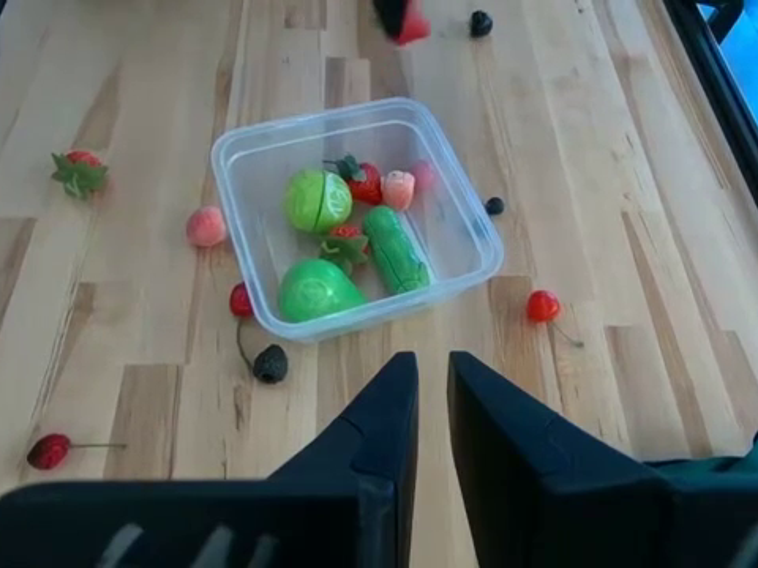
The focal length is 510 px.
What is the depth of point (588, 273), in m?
0.42
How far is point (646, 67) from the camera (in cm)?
55.2
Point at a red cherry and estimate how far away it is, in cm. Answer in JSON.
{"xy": [544, 305], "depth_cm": 39.1}
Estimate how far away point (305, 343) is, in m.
0.38
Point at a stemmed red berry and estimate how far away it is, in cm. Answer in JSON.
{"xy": [49, 452], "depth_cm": 31.4}
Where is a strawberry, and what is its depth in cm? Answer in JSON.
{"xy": [76, 171], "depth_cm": 39.9}
